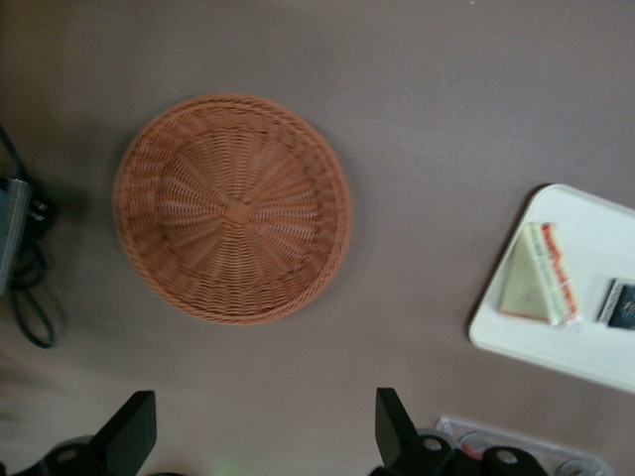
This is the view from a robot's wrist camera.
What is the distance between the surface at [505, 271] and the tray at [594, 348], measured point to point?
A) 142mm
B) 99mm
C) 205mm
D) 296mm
C
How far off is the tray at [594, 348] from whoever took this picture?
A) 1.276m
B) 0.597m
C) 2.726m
B
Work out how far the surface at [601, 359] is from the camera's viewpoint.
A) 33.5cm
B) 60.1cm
B
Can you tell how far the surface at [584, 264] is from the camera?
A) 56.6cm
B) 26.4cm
A
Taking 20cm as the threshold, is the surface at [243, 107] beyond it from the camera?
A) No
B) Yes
B
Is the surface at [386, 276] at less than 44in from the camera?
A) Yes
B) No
A
